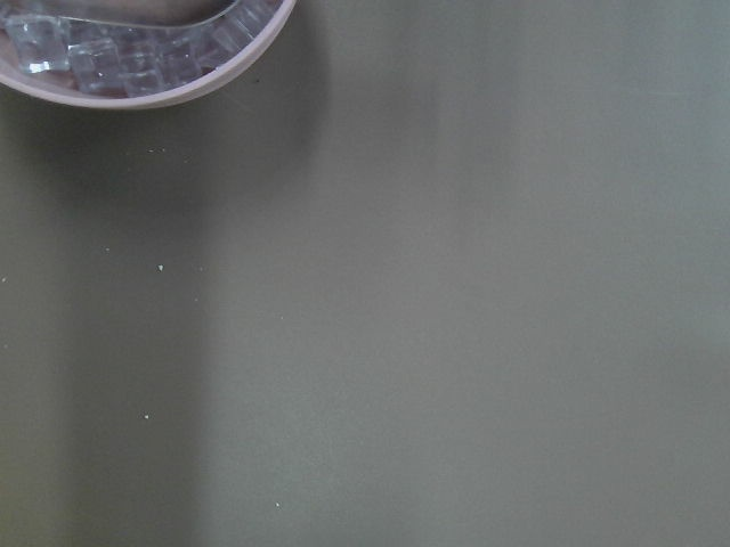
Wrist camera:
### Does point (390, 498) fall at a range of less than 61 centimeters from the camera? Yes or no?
Yes

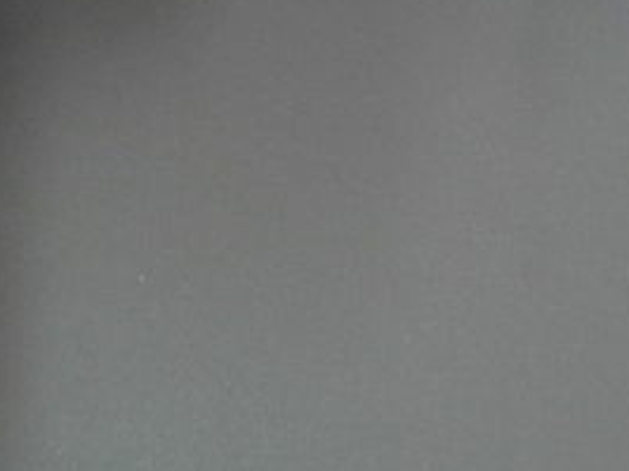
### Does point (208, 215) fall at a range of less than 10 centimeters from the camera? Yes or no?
No

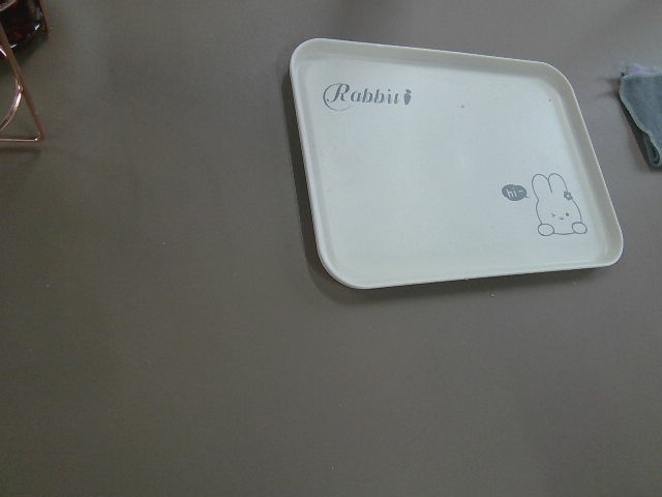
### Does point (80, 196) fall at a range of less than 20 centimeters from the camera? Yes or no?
No

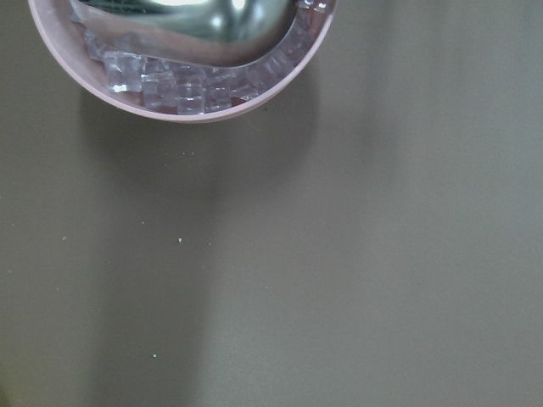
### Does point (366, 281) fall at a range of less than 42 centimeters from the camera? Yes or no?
Yes

